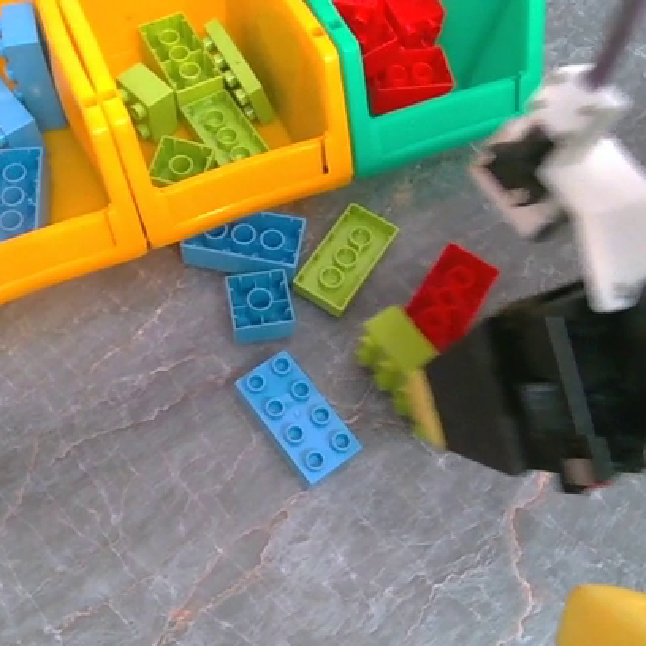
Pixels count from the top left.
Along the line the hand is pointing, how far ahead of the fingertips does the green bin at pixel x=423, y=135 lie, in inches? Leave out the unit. 11.9
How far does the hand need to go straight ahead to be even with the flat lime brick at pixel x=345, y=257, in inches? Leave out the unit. 11.0
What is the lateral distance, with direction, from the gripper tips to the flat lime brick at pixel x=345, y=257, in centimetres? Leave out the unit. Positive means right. +5.4
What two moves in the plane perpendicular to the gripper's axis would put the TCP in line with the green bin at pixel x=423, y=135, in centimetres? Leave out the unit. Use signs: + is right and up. [+9.6, +4.5]
